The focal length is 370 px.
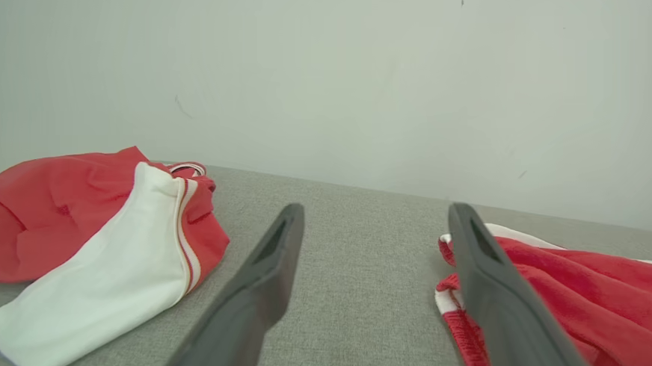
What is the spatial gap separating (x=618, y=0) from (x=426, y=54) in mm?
287

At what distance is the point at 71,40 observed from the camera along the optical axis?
553mm

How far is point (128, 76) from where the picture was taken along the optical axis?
56.6 centimetres

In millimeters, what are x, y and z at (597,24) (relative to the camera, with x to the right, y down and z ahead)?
(393, -232, 476)

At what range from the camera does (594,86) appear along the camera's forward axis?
20.08 inches

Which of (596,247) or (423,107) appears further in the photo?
(423,107)

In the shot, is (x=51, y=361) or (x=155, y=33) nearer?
(x=51, y=361)

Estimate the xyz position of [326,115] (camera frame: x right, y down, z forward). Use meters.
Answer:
(0.001, -0.104, 0.563)

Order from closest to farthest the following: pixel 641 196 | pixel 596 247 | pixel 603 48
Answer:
pixel 596 247 → pixel 603 48 → pixel 641 196

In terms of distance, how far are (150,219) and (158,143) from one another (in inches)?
16.47

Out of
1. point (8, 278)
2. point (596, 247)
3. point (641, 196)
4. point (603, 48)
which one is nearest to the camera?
point (8, 278)

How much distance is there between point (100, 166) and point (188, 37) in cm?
28.5

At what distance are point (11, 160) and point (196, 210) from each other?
0.57 metres

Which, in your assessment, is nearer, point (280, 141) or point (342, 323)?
point (342, 323)

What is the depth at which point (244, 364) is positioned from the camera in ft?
0.23

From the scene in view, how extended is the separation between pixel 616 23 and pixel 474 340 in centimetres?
53.5

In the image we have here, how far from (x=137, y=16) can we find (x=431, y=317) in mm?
548

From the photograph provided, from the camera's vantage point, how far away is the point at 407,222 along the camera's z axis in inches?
14.11

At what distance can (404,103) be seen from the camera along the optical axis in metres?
0.55

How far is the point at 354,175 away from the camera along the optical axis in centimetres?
59.9

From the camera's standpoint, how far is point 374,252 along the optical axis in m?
0.30

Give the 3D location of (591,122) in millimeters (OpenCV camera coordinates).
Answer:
(421, -97, 531)

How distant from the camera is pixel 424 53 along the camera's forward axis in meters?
0.52
